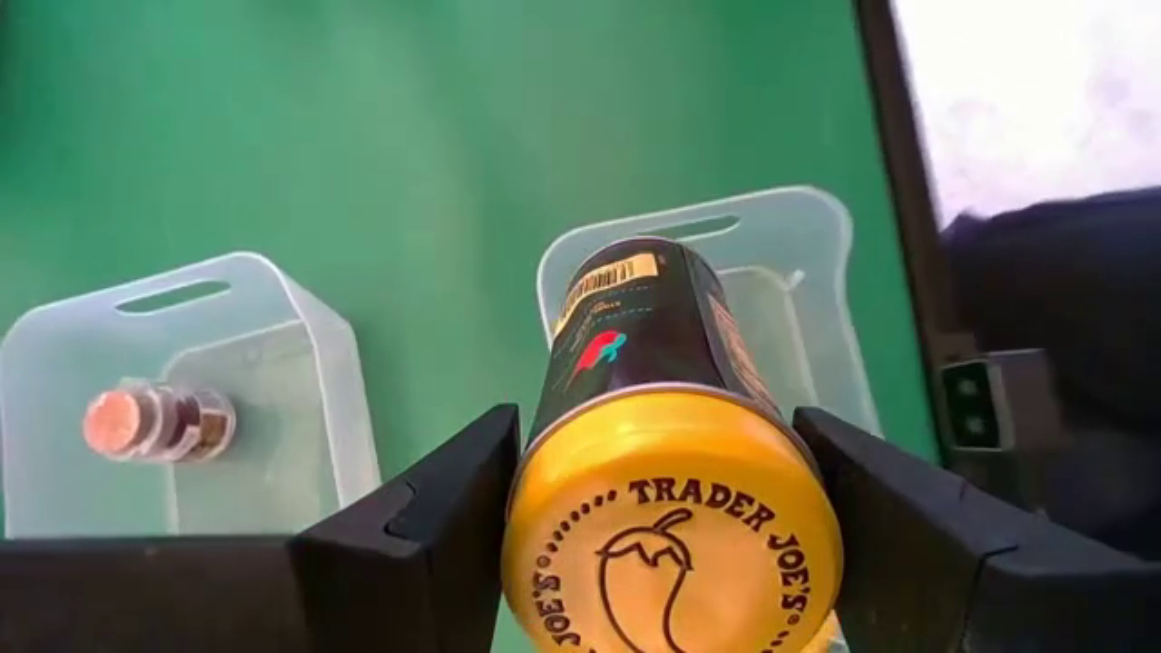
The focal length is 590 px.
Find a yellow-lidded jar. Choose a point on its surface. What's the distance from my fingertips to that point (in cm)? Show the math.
Where the fingertips would meet: pixel (640, 435), depth ≈ 11.0 cm
Yellow-lidded jar: pixel (668, 477), depth ≈ 7.1 cm
Forward = object depth - fingertip depth = 7.1 - 11.0 = -3.9 cm
Right of the fingertips ≈ 0.0 cm
Down from the fingertips ≈ -0.2 cm
Total distance = √(forward² + right² + down²) = √((-3.9)² + 0.0² + (-0.2)²) = 3.9 cm
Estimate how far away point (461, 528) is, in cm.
7.0
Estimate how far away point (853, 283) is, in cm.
33.3
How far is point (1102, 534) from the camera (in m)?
0.257
